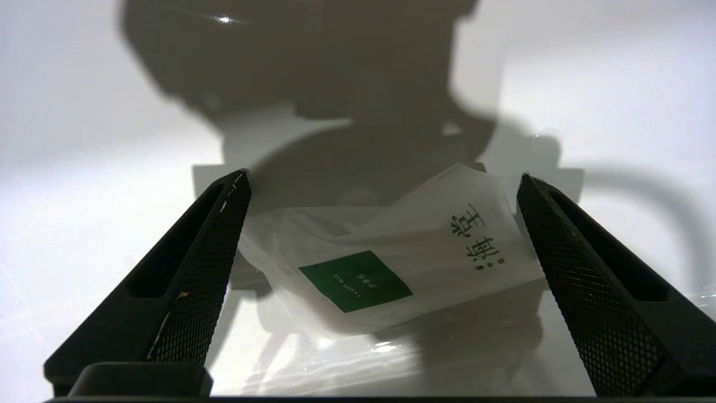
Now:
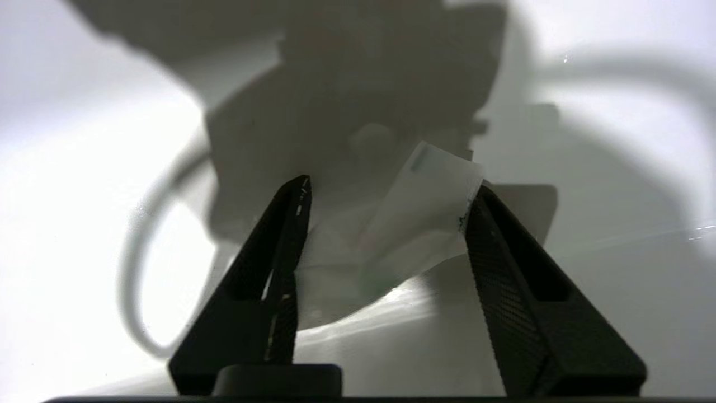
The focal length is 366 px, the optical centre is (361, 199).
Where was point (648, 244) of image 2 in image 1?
hidden
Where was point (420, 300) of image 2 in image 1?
[402, 357]
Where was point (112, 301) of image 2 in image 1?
hidden
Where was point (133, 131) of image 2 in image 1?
[138, 194]
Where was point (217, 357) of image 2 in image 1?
on the gripper
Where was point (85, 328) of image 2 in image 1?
hidden
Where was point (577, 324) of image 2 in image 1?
on the gripper
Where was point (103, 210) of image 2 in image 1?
[104, 262]
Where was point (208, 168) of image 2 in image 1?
hidden
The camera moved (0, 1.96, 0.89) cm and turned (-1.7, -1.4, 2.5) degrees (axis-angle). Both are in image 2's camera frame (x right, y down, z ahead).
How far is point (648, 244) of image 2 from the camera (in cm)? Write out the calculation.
In image 1: hidden, so can't triangulate
Depth by eye ≈ 14.2 cm
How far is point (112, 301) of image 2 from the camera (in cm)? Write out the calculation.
In image 1: hidden, so can't triangulate
Depth by eye ≈ 14.7 cm
